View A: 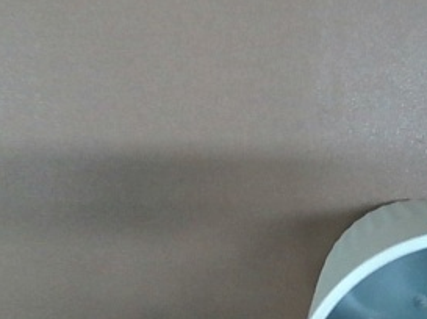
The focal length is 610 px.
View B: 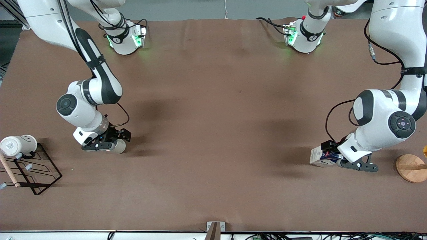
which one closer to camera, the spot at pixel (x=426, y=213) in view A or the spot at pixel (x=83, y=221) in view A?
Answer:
the spot at pixel (x=426, y=213) in view A
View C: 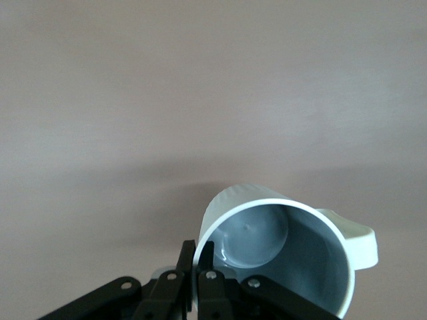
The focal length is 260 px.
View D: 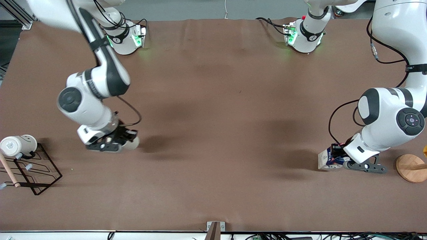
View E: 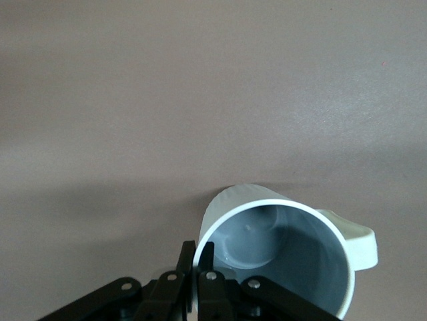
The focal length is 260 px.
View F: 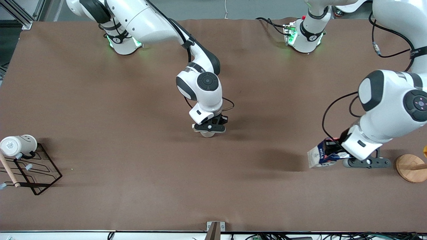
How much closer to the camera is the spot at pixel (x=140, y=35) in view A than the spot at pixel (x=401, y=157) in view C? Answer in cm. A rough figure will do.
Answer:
8 centimetres
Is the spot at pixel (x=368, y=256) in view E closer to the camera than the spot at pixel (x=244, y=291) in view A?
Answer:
yep
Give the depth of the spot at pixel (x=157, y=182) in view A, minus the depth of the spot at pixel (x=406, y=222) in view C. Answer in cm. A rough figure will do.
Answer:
-9 centimetres
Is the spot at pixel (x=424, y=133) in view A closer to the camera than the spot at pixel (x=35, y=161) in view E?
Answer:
yep
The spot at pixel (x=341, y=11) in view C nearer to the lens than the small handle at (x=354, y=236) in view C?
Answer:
nope
